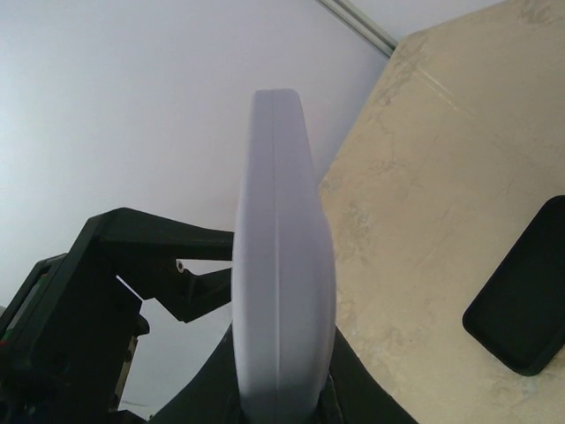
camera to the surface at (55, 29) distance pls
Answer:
59.1 cm
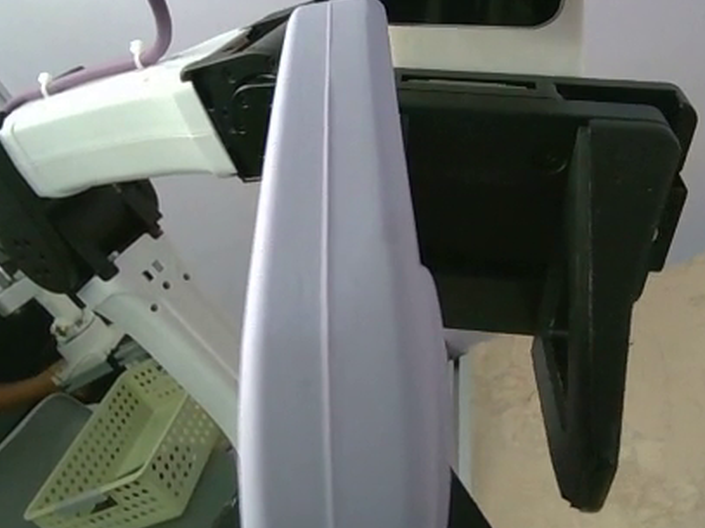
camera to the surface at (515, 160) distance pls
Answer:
16.0 cm
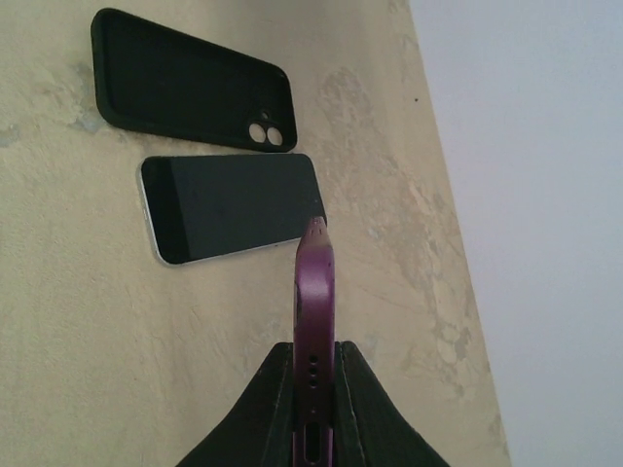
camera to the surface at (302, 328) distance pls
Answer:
7.4 cm
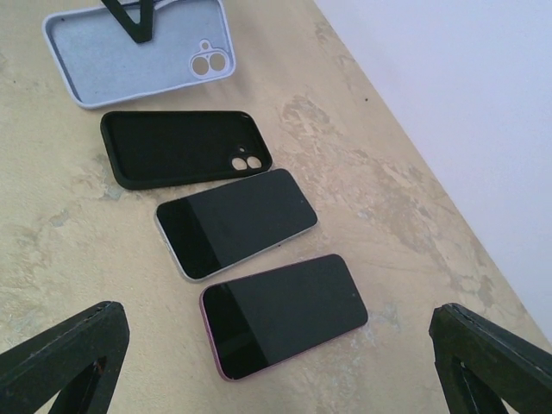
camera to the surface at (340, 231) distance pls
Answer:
35.9 cm
